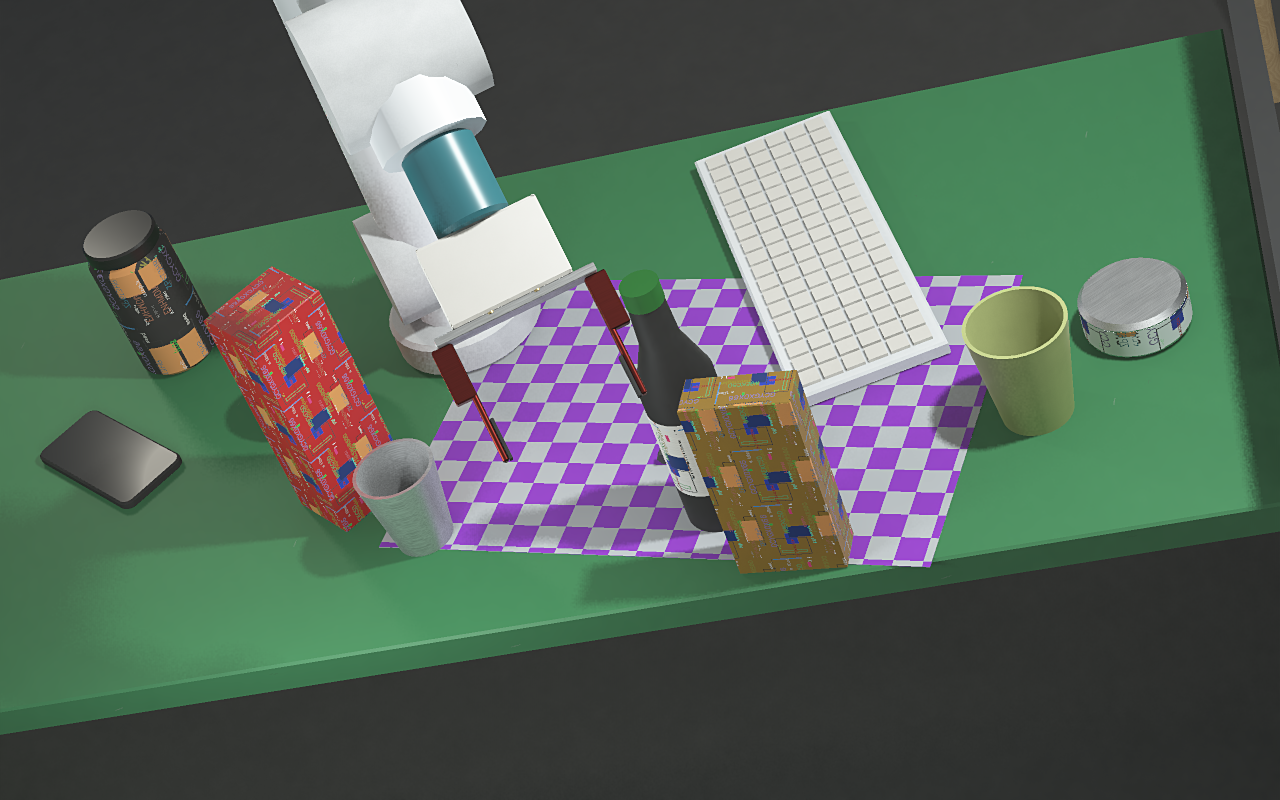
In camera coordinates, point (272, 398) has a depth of 2.1 m.
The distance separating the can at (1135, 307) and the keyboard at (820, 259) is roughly 0.3 m.
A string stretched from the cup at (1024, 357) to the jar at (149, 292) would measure 0.8 m.
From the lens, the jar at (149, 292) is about 2.3 m away.
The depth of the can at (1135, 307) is 2.0 m.
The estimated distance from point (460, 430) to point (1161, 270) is 0.6 m.
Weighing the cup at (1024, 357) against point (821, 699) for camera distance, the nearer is the cup at (1024, 357).
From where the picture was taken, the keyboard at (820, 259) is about 2.2 m away.
